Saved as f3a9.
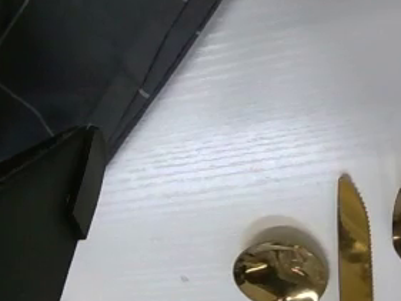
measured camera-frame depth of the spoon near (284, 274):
0.259 m
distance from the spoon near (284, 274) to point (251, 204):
0.036 m
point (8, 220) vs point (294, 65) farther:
point (294, 65)
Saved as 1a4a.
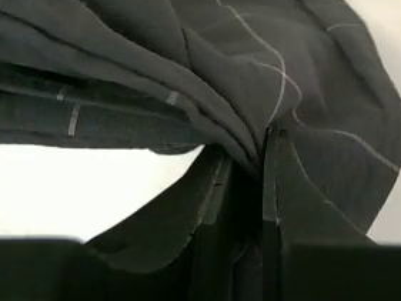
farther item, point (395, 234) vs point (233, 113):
point (395, 234)
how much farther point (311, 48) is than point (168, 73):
0.199 m
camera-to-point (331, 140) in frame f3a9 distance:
0.229 m
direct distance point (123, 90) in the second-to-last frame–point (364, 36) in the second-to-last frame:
0.098 m
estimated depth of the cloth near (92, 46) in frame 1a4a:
0.123 m
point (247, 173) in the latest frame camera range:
0.123 m
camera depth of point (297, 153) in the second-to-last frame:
0.236 m
